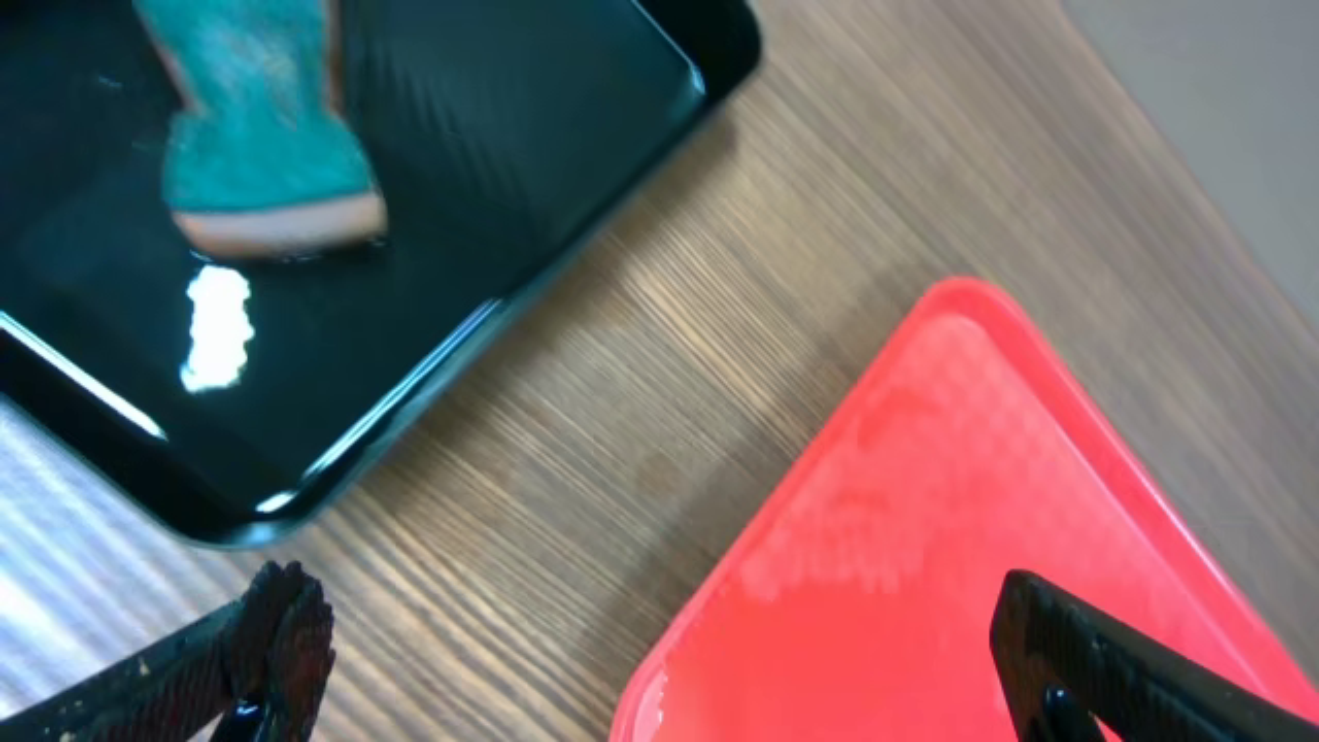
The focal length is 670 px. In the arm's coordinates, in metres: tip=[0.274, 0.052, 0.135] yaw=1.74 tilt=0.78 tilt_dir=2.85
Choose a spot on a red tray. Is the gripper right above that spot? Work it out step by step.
Red tray: pixel (969, 477)
Going straight down, the gripper lands at: (481, 560)
Gap right in the image ≈ 0.227 m
Gap up in the image ≈ 0.036 m
Image right, in the arm's axes = (cos(yaw), sin(yaw)) = (cos(1.74), sin(1.74)) = (-0.168, 0.986)
Image up, in the arm's axes = (-sin(yaw), cos(yaw)) = (-0.986, -0.168)
Move = gap right * image right + gap up * image up = 0.227 * (-0.168, 0.986) + 0.036 * (-0.986, -0.168) = (-0.074, 0.218) m
Goal = tip + move = (0.274, 0.052) + (-0.074, 0.218) = (0.200, 0.270) m
Length of the move = sqrt((-0.074)^2 + 0.218^2) = 0.230 m
Lined up (within 0.02 m)? 0.230 >= 0.02, so no
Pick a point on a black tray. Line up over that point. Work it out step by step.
Black tray: pixel (528, 99)
Going straight down, the gripper lands at: (481, 560)
Gap right in the image ≈ 0.005 m
Gap up in the image ≈ 0.177 m
Image right, in the arm's axes = (cos(yaw), sin(yaw)) = (cos(1.74), sin(1.74)) = (-0.168, 0.986)
Image up, in the arm's axes = (-sin(yaw), cos(yaw)) = (-0.986, -0.168)
Move = gap right * image right + gap up * image up = 0.005 * (-0.168, 0.986) + 0.177 * (-0.986, -0.168) = (-0.175, -0.025) m
Goal = tip + move = (0.274, 0.052) + (-0.175, -0.025) = (0.099, 0.027) m
Length of the move = sqrt((-0.175)^2 + (-0.025)^2) = 0.177 m
Lined up already (within 0.02 m)? 0.177 >= 0.02, so no
